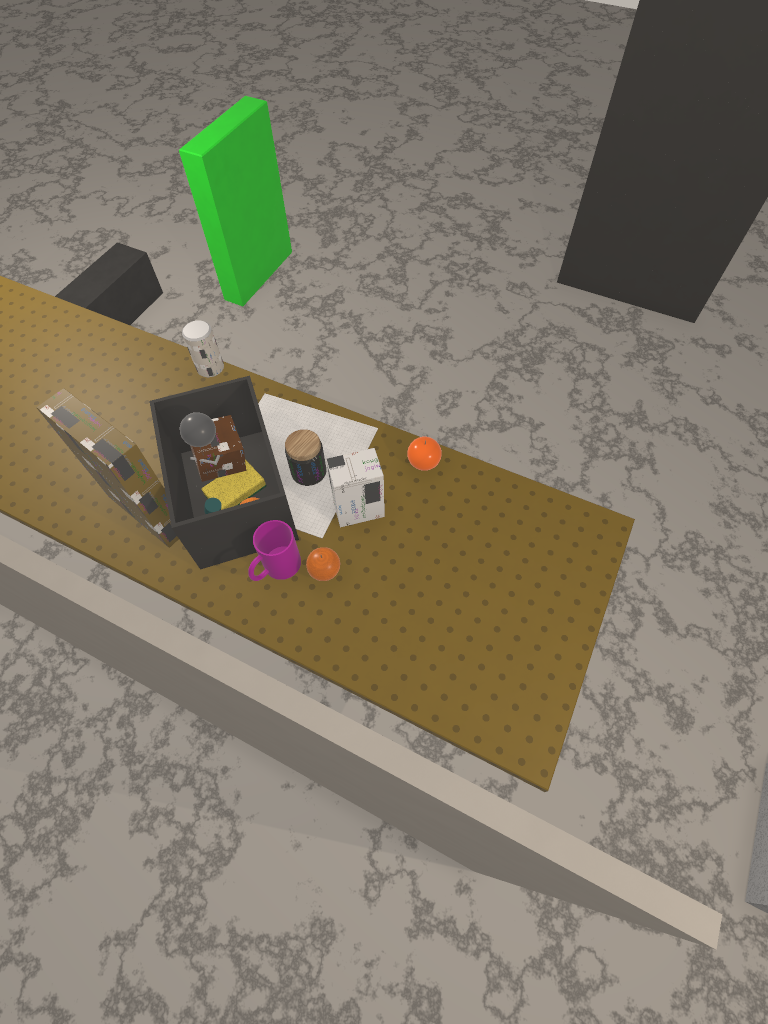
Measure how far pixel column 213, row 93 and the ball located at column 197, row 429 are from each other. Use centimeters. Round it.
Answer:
325 centimeters
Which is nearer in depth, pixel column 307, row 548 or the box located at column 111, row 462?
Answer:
The box located at column 111, row 462
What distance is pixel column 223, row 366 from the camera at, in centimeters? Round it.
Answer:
139 centimeters
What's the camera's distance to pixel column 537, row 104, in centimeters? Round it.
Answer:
321 centimeters
